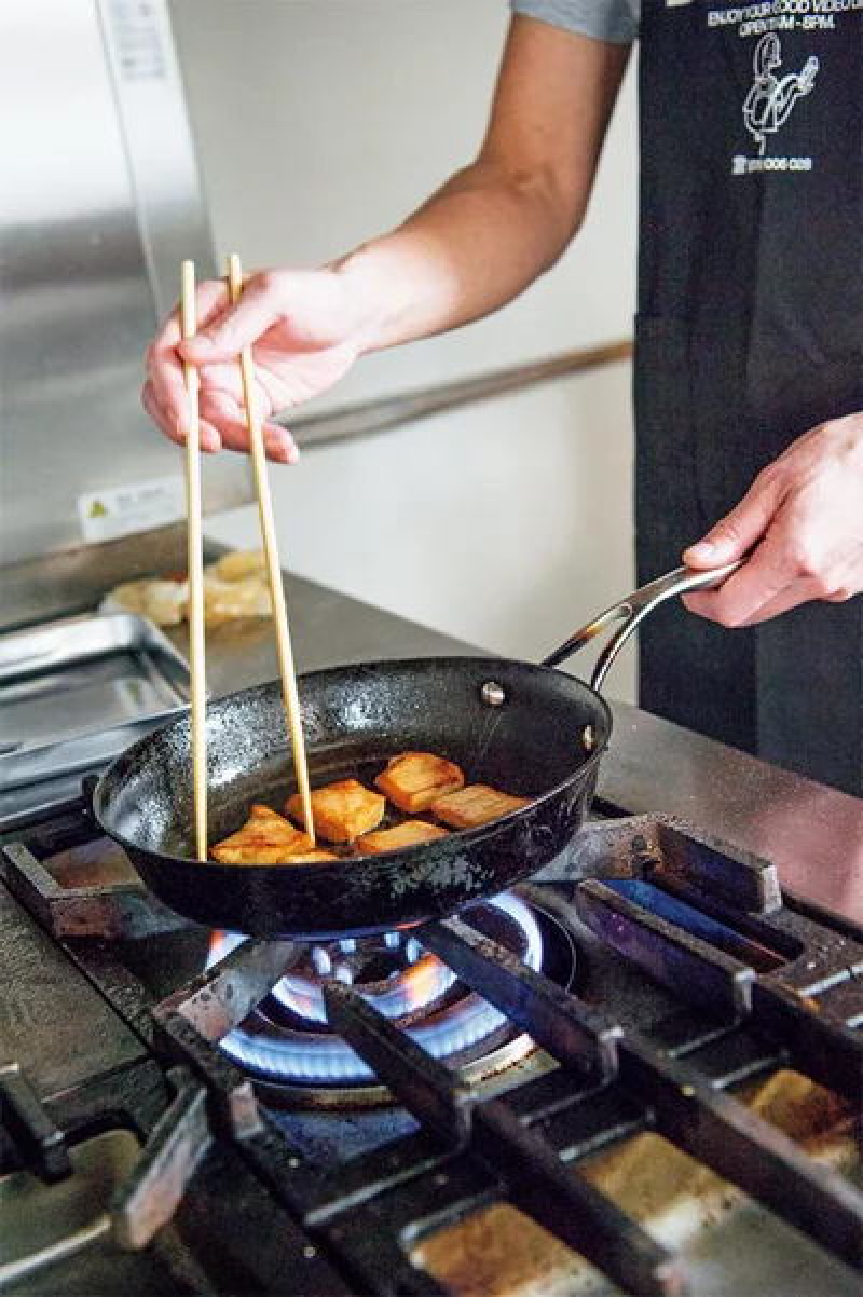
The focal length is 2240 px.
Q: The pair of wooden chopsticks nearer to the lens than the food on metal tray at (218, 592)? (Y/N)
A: Y
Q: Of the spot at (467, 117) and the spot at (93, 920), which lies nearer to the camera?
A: The spot at (93, 920)
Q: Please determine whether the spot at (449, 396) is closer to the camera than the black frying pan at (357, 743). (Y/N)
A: N
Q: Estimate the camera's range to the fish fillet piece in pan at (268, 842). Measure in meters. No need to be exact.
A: About 1.1 m
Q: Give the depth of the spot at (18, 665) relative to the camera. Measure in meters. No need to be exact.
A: About 1.5 m
